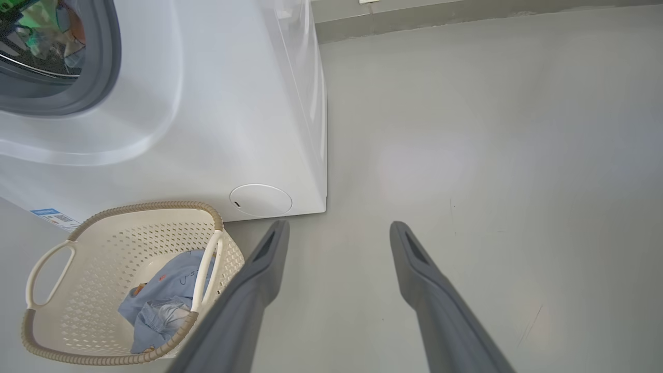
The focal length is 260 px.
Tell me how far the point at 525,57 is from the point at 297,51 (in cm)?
67.0

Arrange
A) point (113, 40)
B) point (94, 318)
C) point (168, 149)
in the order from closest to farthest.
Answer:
point (113, 40)
point (168, 149)
point (94, 318)

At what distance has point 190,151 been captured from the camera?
337mm

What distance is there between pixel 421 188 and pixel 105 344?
595mm

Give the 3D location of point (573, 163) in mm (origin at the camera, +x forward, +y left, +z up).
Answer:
(462, -456, 44)

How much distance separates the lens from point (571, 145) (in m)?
0.484

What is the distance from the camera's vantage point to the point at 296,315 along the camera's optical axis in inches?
15.62

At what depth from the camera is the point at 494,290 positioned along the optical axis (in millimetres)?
370

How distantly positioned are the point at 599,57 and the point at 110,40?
995 millimetres

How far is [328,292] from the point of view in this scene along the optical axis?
40.8cm

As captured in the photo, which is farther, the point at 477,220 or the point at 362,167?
the point at 362,167

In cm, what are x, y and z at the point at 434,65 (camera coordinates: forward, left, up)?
(69.5, -28.3, 33.7)

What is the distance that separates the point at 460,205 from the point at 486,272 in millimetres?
120

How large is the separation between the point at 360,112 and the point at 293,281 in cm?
42.6

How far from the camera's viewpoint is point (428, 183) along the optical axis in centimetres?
49.3

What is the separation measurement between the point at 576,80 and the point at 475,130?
0.309 meters

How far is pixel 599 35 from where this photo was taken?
25.81 inches

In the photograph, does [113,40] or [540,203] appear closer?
[113,40]

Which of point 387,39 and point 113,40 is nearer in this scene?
point 113,40

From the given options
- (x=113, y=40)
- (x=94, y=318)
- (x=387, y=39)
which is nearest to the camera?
(x=113, y=40)

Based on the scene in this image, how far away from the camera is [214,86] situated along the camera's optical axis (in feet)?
0.857

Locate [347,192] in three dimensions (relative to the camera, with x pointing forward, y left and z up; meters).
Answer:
(0.510, -0.031, -0.013)

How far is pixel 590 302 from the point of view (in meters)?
0.339
